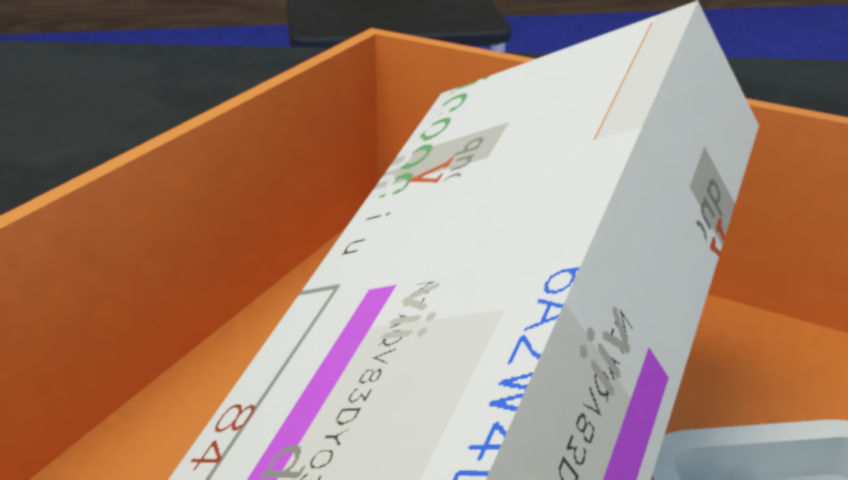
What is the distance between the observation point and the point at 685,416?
25.8 centimetres

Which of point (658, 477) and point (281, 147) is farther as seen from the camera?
point (281, 147)

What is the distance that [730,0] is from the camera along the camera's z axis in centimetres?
343.3

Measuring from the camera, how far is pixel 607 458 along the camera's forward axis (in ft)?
0.508

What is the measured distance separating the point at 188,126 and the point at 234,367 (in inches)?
2.99

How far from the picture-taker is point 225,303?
29.2 cm

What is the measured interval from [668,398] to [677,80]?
7.3cm

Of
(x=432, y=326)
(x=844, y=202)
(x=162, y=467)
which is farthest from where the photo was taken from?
(x=844, y=202)

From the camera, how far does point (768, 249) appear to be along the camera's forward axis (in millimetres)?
294

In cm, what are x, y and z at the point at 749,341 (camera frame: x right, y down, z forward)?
(10.7, 3.3, 28.9)

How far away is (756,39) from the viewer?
10.268 feet

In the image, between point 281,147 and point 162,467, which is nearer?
point 162,467

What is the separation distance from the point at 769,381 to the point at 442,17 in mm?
1591

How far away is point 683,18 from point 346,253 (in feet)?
0.331

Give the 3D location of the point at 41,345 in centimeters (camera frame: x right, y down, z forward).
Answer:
(-9.8, 2.7, 22.6)

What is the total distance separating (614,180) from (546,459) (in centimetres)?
6.0

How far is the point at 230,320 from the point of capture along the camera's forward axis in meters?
0.296

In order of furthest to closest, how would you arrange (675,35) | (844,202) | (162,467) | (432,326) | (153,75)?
(153,75) → (844,202) → (162,467) → (675,35) → (432,326)

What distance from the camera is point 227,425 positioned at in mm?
189

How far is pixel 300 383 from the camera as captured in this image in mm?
184

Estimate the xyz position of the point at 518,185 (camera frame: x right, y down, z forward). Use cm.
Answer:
(2.1, -1.2, 19.6)

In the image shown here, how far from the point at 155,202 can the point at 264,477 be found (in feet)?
0.365
